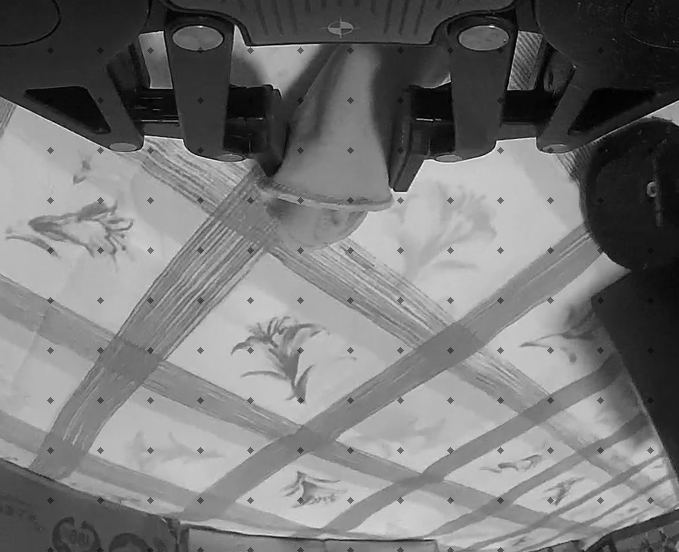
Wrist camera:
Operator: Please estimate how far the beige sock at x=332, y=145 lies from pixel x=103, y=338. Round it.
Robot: 16 centimeters
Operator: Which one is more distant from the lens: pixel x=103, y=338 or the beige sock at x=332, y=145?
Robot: pixel x=103, y=338
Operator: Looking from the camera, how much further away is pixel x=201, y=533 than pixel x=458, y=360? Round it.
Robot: 12 centimeters
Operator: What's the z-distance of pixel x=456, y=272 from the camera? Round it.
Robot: 21 centimeters
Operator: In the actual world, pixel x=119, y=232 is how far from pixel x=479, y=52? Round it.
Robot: 16 centimeters
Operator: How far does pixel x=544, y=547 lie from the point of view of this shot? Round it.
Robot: 56 centimeters
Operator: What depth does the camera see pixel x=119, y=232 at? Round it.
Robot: 18 centimeters
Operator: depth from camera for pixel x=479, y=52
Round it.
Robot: 6 centimeters
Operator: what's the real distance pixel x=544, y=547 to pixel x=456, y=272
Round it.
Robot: 57 centimeters
